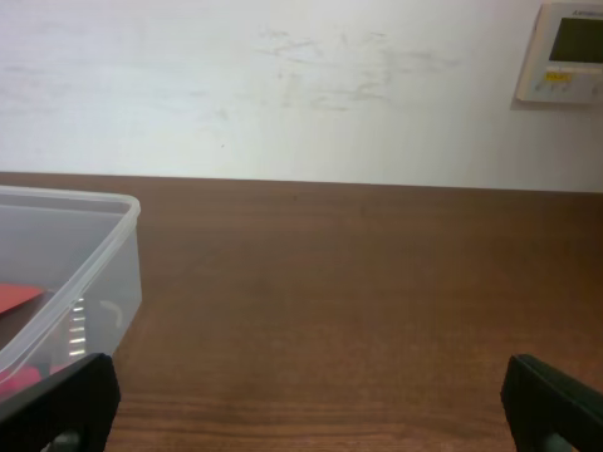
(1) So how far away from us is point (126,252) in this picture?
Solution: 12 inches
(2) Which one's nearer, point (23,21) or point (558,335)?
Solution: point (558,335)
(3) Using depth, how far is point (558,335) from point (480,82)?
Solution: 15 inches
